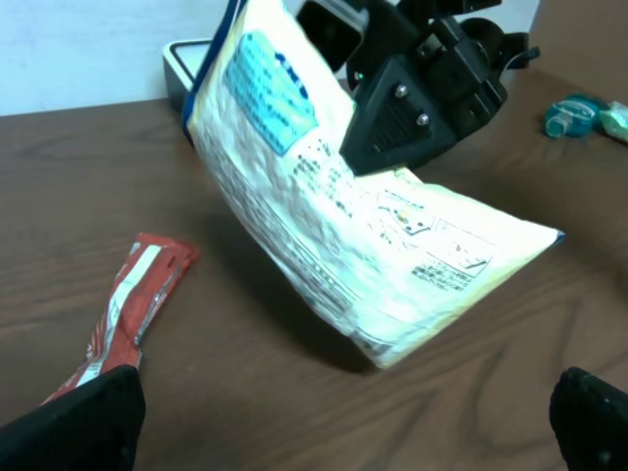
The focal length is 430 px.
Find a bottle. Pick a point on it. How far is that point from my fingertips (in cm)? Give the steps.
Where the fingertips would meet: at (339, 390), depth: about 9.5 cm
Bottle: at (571, 118), depth: about 69.1 cm
Ahead = object depth - fingertip depth = 69.1 - 9.5 = 59.6 cm
Right of the fingertips: about 37.0 cm
Down from the fingertips: about -22.9 cm
Distance = sqrt(ahead^2 + right^2 + down^2) = sqrt(59.6^2 + 37.0^2 + (-22.9)^2) = 73.8 cm
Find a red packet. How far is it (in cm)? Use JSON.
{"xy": [160, 258], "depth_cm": 35.7}
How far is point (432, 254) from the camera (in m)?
0.228
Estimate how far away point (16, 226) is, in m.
0.366
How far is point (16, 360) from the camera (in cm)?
27.5
